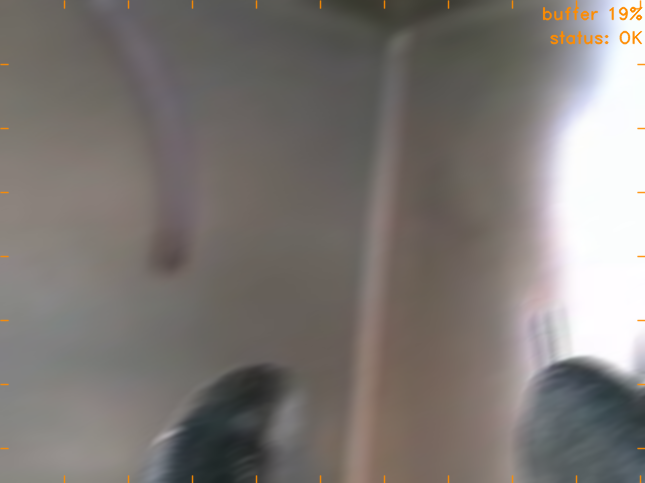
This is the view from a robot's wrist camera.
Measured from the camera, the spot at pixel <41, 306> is 38.5 centimeters away.
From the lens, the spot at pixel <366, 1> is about 42.6 centimeters away.
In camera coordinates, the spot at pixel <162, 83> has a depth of 42.0 centimeters.
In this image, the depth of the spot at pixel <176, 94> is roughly 42.3 centimeters.
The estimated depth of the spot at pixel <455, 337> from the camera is 41.9 centimeters.
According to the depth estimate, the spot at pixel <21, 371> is 37.9 centimeters from the camera.
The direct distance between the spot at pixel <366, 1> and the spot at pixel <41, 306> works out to 20.5 centimeters.
